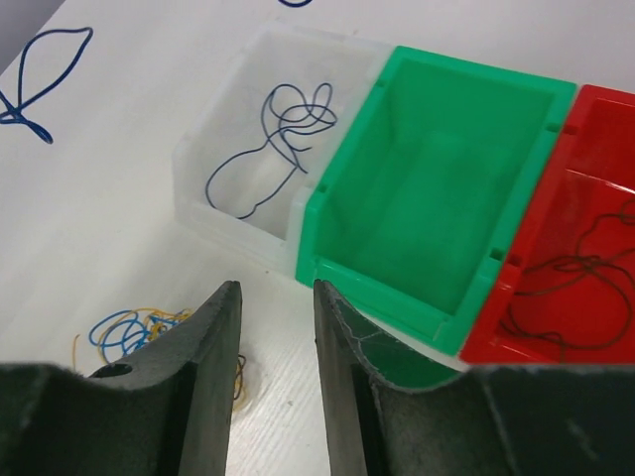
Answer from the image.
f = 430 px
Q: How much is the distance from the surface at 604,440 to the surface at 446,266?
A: 30.6 centimetres
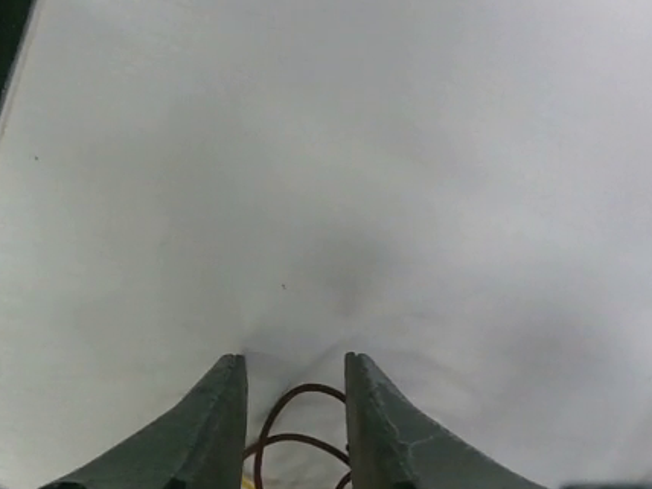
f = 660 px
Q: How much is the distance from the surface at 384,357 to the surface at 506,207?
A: 5.0 centimetres
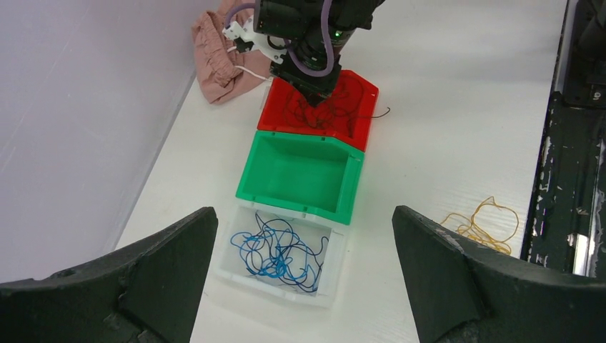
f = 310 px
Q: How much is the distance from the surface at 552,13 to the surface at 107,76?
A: 79.3 centimetres
